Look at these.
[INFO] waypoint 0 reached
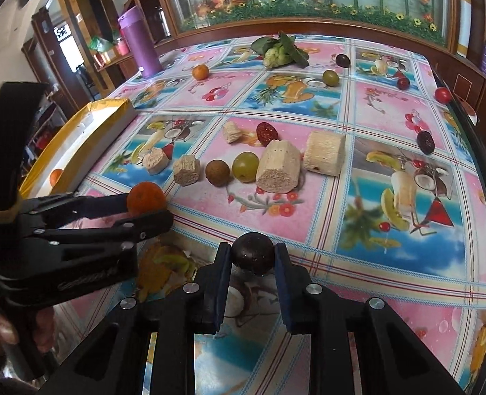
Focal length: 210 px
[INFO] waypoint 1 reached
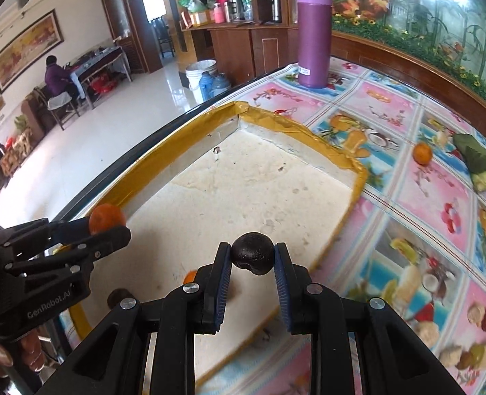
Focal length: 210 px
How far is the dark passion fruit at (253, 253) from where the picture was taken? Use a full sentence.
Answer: The dark passion fruit at (253, 253) lies at roughly 0.113 m from the camera.
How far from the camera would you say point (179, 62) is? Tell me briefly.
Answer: The camera is separated from point (179, 62) by 1.893 m.
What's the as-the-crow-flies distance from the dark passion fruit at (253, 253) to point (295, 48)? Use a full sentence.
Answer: Going straight from the dark passion fruit at (253, 253) to point (295, 48) covers 1.413 m.
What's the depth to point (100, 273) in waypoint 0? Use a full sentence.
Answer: In camera coordinates, point (100, 273) in waypoint 0 has a depth of 0.078 m.
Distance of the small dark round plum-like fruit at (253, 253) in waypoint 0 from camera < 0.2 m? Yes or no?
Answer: yes
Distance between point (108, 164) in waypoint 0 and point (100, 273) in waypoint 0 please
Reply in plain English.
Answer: Straight-line distance, point (108, 164) in waypoint 0 to point (100, 273) in waypoint 0: 0.228 m.
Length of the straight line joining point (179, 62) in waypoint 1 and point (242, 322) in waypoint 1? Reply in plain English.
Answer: Straight-line distance, point (179, 62) in waypoint 1 to point (242, 322) in waypoint 1: 2.465 m.
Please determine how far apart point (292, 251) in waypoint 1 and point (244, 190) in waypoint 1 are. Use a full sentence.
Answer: The real-world distance between point (292, 251) in waypoint 1 and point (244, 190) in waypoint 1 is approximately 0.083 m.
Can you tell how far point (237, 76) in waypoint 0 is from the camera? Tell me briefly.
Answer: Point (237, 76) in waypoint 0 is at a depth of 0.321 m.
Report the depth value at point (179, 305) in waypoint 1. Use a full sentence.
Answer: Point (179, 305) in waypoint 1 has a depth from the camera of 0.069 m.
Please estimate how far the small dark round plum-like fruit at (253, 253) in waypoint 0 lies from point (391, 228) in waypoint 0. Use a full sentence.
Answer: Going straight from the small dark round plum-like fruit at (253, 253) in waypoint 0 to point (391, 228) in waypoint 0 covers 0.106 m.
